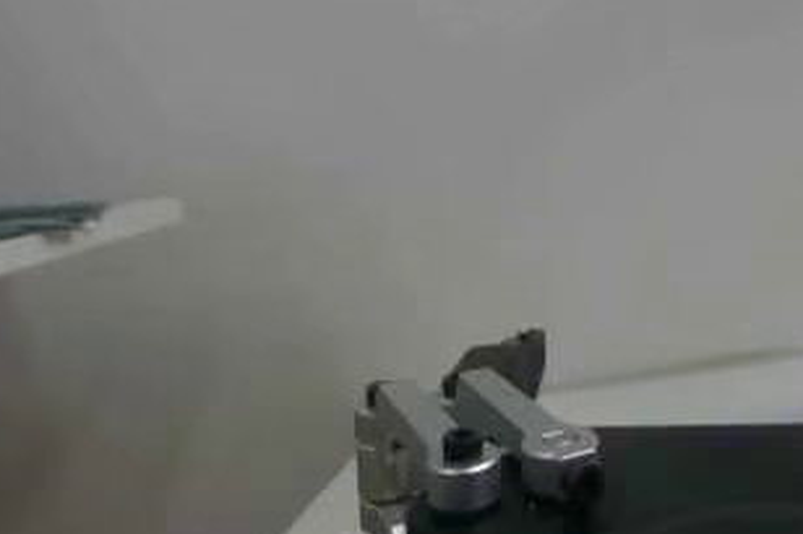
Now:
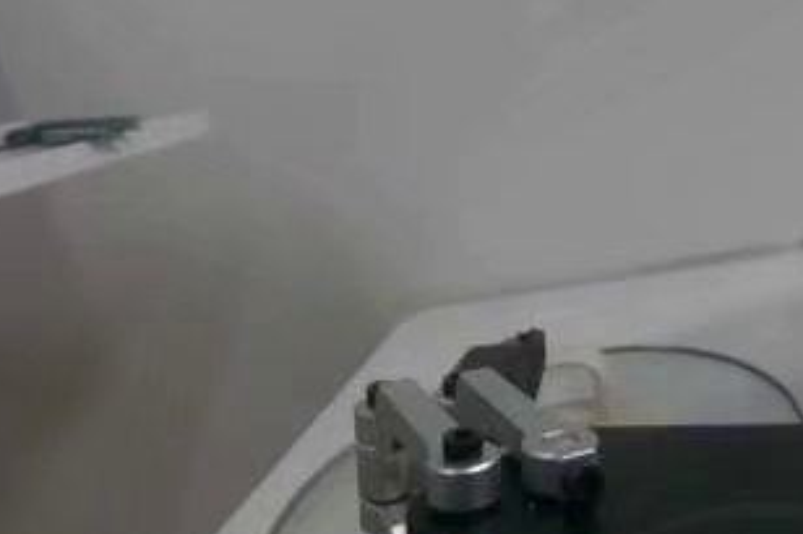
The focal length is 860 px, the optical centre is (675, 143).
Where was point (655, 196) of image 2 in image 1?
[652, 292]
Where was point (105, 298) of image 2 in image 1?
[62, 394]
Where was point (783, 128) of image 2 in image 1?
[787, 222]
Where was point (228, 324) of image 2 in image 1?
[192, 423]
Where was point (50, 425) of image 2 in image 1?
out of view
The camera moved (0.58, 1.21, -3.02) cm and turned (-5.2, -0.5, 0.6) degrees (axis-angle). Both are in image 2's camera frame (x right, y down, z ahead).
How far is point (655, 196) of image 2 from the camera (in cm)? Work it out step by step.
Same point in image 1: (652, 292)
Lens distortion: small
Without the rotation = (652, 292) rotated by (5.2, 0.5, -0.6) degrees = (661, 213)
Disparity in y = 213 − 196 = 17 px
Pixels from centre = 213 − 143 = 70 px
Depth = (focal length × move down − pixels from centre × move ahead) ÷ disparity = (860 × 1.21 − 70 × (-3.02)) ÷ 17 = (1040.6 − (-211.4)) ÷ 17 = 1252 ÷ 17 = 73.6 cm
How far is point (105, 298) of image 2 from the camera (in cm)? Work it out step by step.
Same point in image 1: (62, 394)
Lens distortion: too large to triangulate
Depth ≈ 77.4 cm
